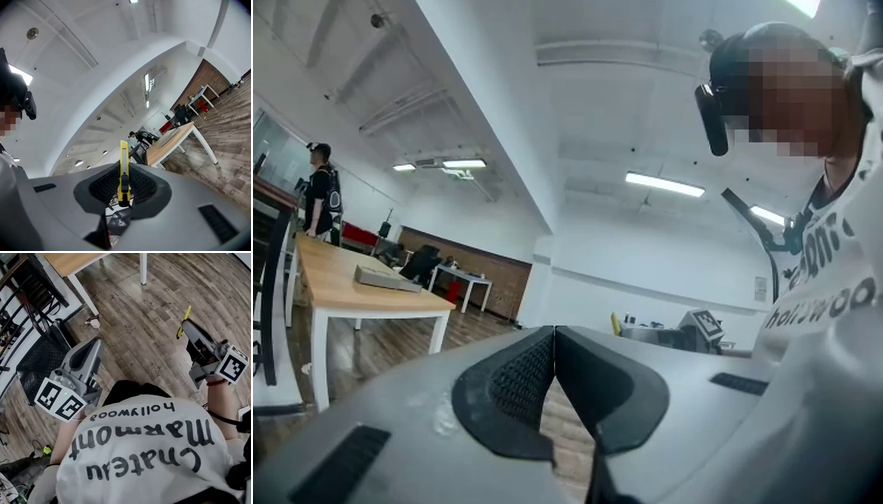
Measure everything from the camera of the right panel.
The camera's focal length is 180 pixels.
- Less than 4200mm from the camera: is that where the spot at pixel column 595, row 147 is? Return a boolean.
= true
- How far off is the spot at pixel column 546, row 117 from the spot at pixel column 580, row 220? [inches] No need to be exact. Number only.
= 78
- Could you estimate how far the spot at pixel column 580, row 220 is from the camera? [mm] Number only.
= 3473
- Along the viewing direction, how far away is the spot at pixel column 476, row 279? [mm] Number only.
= 3072
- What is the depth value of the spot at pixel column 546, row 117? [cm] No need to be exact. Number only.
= 192
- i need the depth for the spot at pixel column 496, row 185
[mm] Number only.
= 3703
